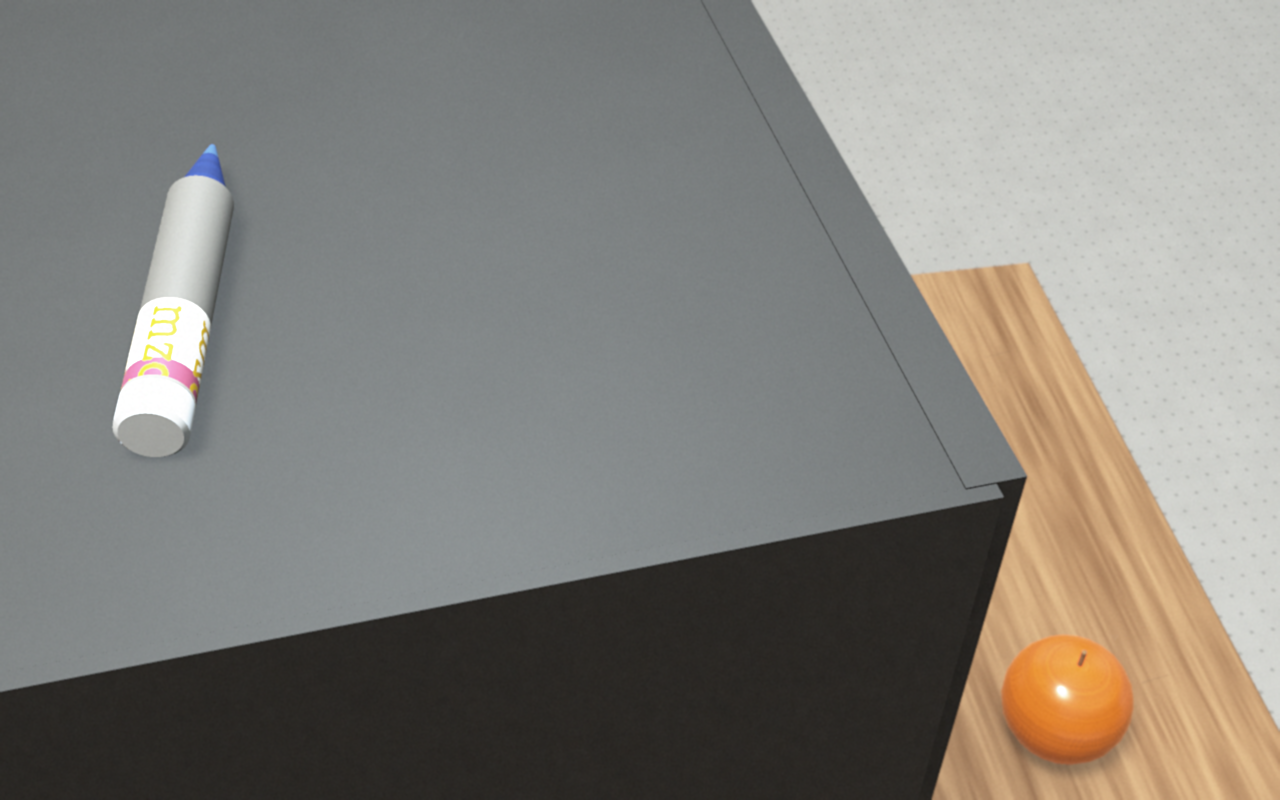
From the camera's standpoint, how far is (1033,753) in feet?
2.603

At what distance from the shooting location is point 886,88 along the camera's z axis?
284.5 cm

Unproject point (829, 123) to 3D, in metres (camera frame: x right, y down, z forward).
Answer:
(0.319, -0.466, 2.768)

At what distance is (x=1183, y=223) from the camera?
8.556 feet

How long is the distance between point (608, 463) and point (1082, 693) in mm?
513

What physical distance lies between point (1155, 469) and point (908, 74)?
3.133 ft

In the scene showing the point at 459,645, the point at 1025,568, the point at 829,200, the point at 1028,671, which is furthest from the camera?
the point at 1025,568

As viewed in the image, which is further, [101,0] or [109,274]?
[101,0]

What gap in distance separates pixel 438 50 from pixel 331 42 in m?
0.027

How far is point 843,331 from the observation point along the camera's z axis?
34.6cm

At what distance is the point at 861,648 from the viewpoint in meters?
0.339

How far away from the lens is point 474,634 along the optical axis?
0.300 meters

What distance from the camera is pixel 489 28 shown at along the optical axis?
0.422m

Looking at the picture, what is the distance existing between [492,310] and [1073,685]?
506mm

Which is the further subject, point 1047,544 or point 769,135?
point 1047,544

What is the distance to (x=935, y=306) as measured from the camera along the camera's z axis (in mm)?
1036

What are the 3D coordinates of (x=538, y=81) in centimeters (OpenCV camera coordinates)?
(-2.5, -7.9, 40.6)
